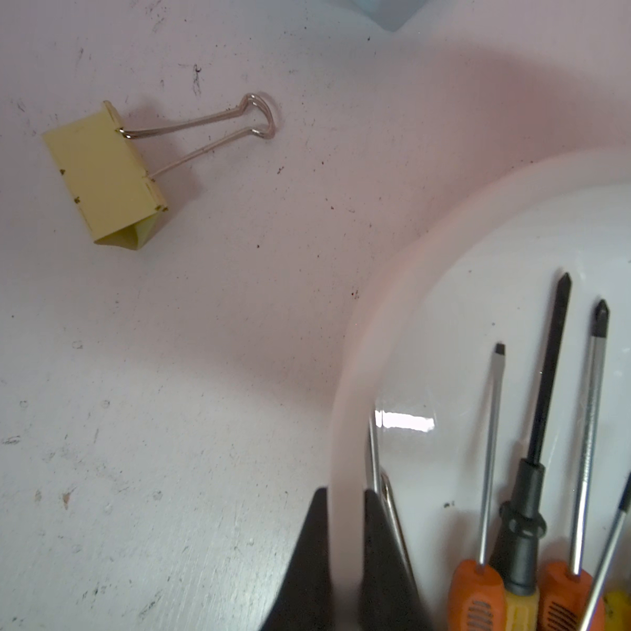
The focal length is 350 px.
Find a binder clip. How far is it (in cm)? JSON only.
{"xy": [117, 195], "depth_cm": 15.0}
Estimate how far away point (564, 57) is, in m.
0.199
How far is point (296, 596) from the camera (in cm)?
6.2
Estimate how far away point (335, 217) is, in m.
0.180
